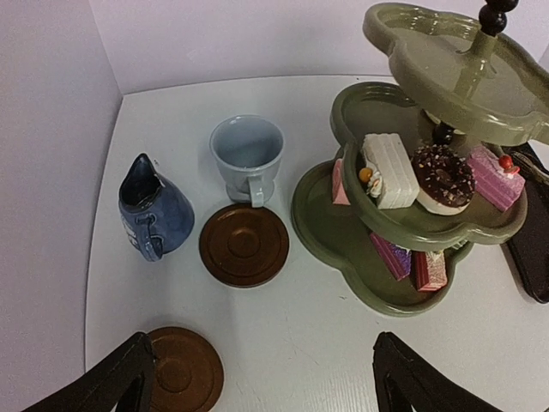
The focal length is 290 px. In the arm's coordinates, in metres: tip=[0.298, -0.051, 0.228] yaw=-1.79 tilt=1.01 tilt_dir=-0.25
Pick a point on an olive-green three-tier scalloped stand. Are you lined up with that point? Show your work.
Olive-green three-tier scalloped stand: at (466, 73)
Going straight down, the gripper lands at: (257, 362)
Gap right in the image ≈ 0.150 m
Gap up in the image ≈ 0.167 m
Image right, in the arm's axes = (cos(yaw), sin(yaw)) = (cos(-1.79), sin(-1.79)) = (-0.217, -0.976)
Image up, in the arm's axes = (-sin(yaw), cos(yaw)) = (0.976, -0.217)
Move = gap right · image right + gap up · image up = 0.150 · (-0.217, -0.976) + 0.167 · (0.976, -0.217) = (0.130, -0.183) m
New position = tip + move = (0.298, -0.051) + (0.130, -0.183) = (0.428, -0.234) m
Distance to move = √(0.130² + (-0.183)²) = 0.224 m
Lined up (within 0.02 m)? 0.224 ≥ 0.02, so no
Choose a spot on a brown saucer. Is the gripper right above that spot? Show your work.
Brown saucer: at (244, 242)
Going straight down, the gripper lands at: (257, 362)
Gap right in the image ≈ -0.016 m
Gap up in the image ≈ 0.143 m
Image right, in the arm's axes = (cos(yaw), sin(yaw)) = (cos(-1.79), sin(-1.79)) = (-0.217, -0.976)
Image up, in the arm's axes = (-sin(yaw), cos(yaw)) = (0.976, -0.217)
Move = gap right · image right + gap up · image up = -0.016 · (-0.217, -0.976) + 0.143 · (0.976, -0.217) = (0.143, -0.015) m
New position = tip + move = (0.298, -0.051) + (0.143, -0.015) = (0.441, -0.066) m
Distance to move = √(0.143² + (-0.015)²) = 0.144 m
Lined up (within 0.02 m)? 0.144 ≥ 0.02, so no
